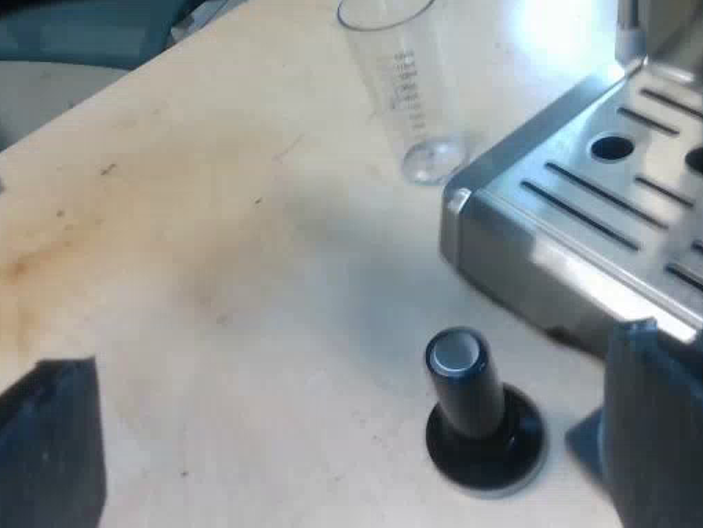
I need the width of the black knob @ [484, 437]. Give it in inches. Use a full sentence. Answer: The span of the black knob @ [484, 437] from edge to edge is 1.7 inches.
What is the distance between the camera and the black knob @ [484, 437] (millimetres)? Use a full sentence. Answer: From the lens, the black knob @ [484, 437] is about 342 millimetres away.
